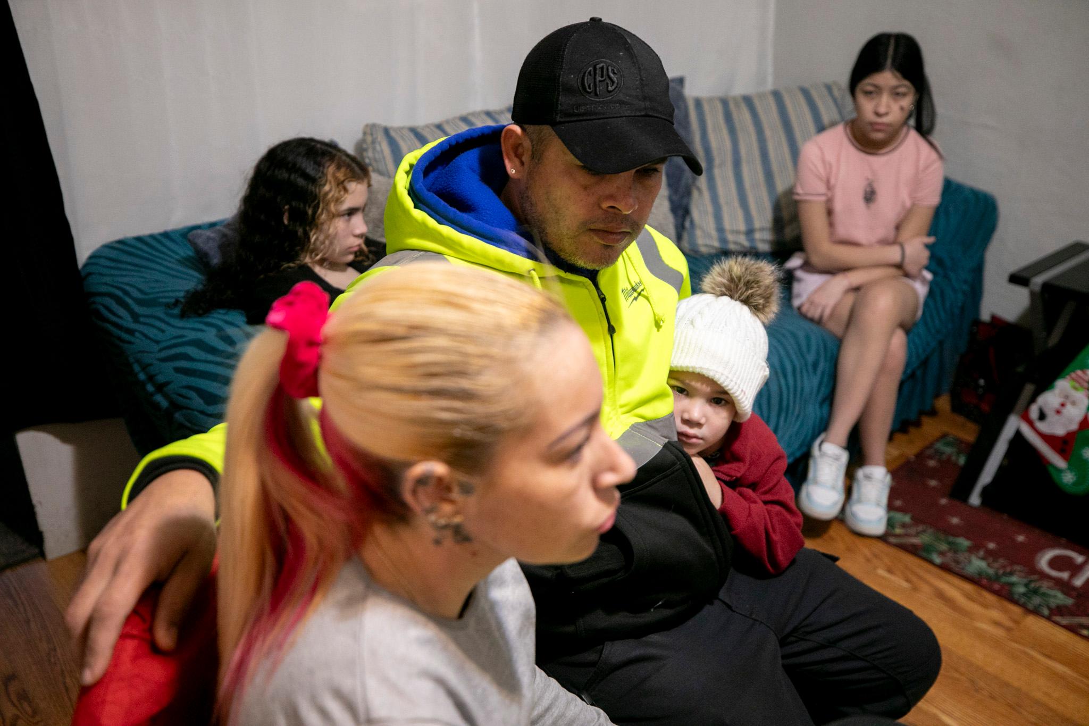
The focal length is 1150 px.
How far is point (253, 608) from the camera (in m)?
0.912
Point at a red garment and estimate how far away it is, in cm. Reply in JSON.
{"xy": [758, 494], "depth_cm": 144.3}
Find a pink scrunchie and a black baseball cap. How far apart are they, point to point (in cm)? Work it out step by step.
Pink scrunchie: pixel (301, 336), depth ~ 87.7 cm
Black baseball cap: pixel (600, 98), depth ~ 122.6 cm
Gap across the image ~ 35.7 cm
Depth gap = 122.6 - 87.7 = 34.9 cm
Distance = sqrt(gap across the image**2 + depth gap**2) = sqrt(35.7**2 + 34.9**2) = 49.9 cm
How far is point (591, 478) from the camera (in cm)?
92.1
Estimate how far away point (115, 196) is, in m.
1.915
